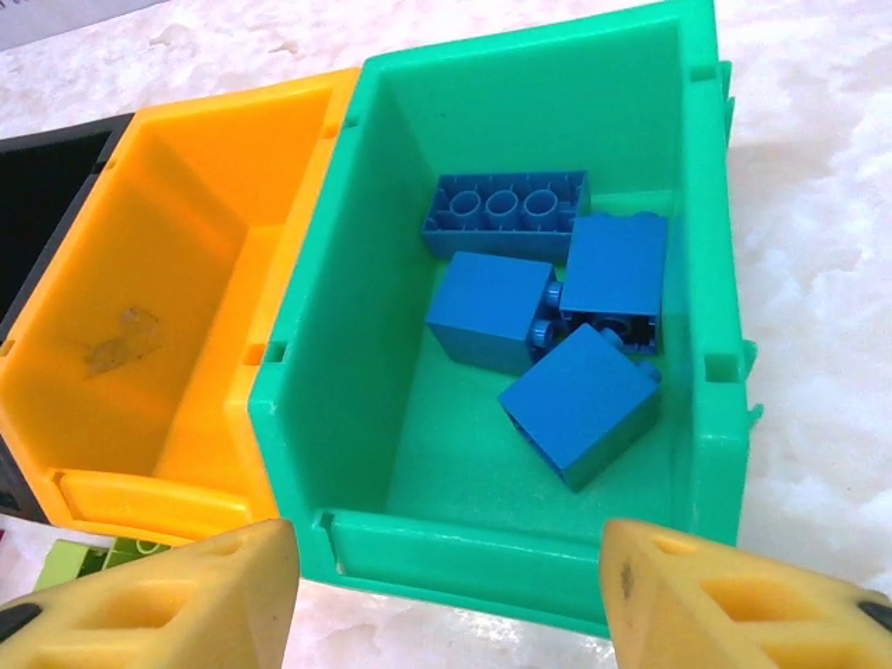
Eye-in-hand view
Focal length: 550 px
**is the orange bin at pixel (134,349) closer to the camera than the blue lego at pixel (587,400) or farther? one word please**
farther

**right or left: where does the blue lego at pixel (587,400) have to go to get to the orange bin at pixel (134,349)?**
left

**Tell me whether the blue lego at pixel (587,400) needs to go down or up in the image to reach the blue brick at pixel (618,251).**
up

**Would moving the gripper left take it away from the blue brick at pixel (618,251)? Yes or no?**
yes

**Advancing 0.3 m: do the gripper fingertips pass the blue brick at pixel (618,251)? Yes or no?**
yes

